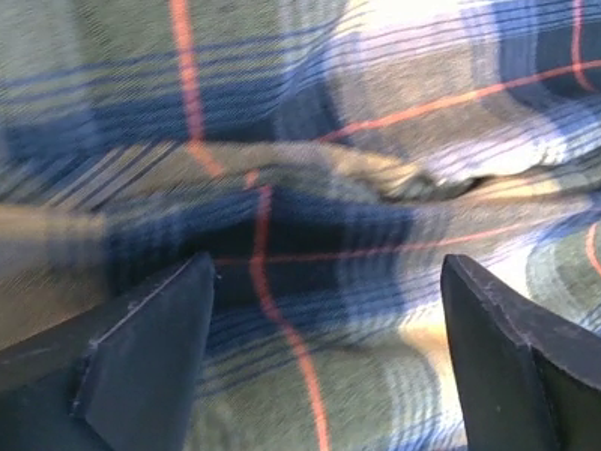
depth at the spot at pixel x=422, y=245: 17.4 cm
sensor-to-spot at pixel x=377, y=230 distance: 16.6 cm
distance camera to the spot at pixel x=495, y=387: 10.0 cm
depth gap the spot at pixel x=404, y=411 vs the spot at pixel x=553, y=430: 11.0 cm
straight-line distance the spot at pixel x=377, y=230 to the spot at pixel x=400, y=253: 1.2 cm
